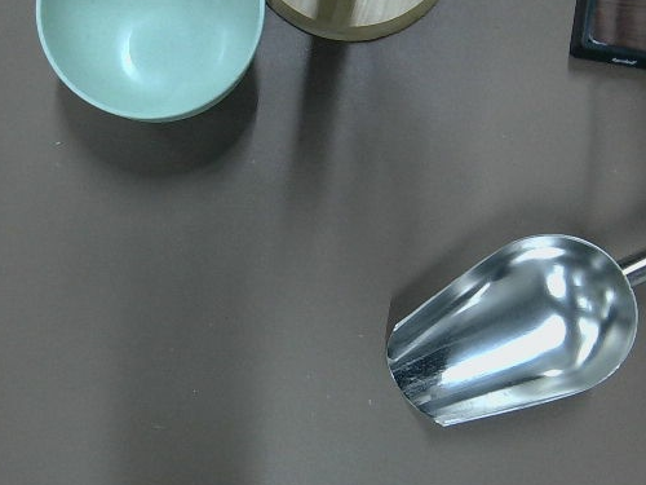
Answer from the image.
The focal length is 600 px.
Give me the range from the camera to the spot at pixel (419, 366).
38.1 centimetres

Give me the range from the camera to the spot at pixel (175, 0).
39.6 centimetres

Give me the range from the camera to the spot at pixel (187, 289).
39.0 centimetres

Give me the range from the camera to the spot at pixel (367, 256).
39.7 centimetres

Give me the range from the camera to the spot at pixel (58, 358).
38.2 centimetres

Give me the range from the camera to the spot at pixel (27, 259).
38.7 centimetres

